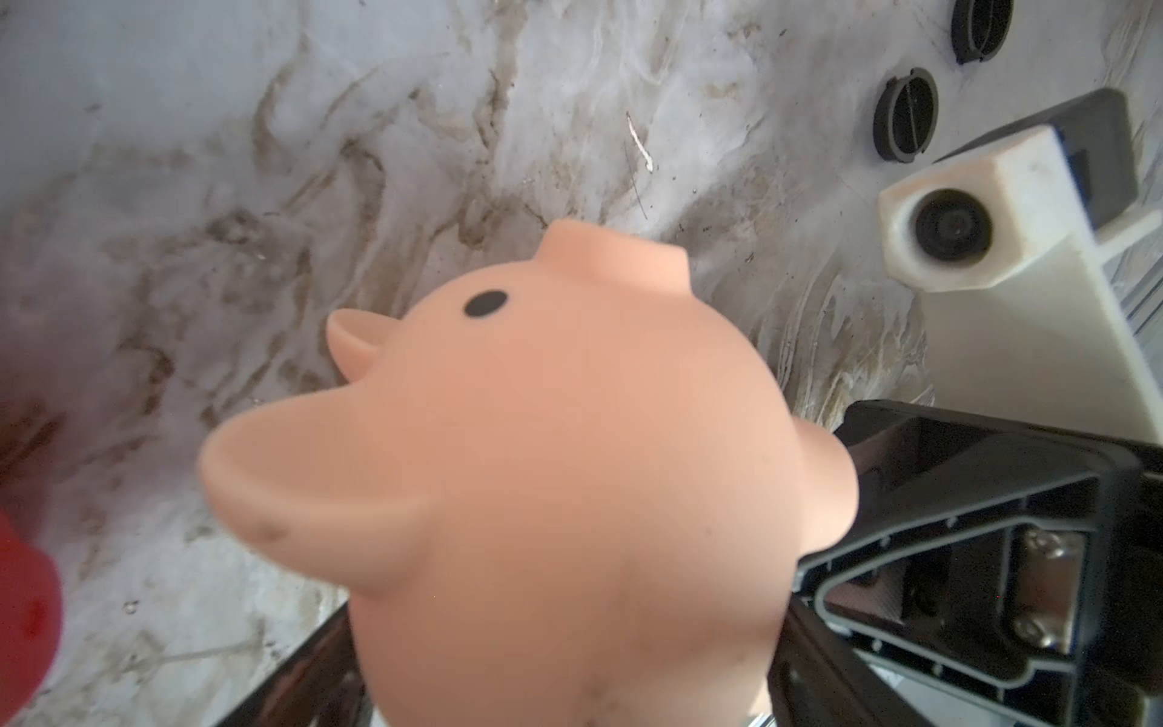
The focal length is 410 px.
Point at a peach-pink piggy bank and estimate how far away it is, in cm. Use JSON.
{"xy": [518, 493], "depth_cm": 5.6}
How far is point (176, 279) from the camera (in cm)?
10.3
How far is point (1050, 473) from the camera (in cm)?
9.4
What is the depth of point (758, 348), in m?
0.191
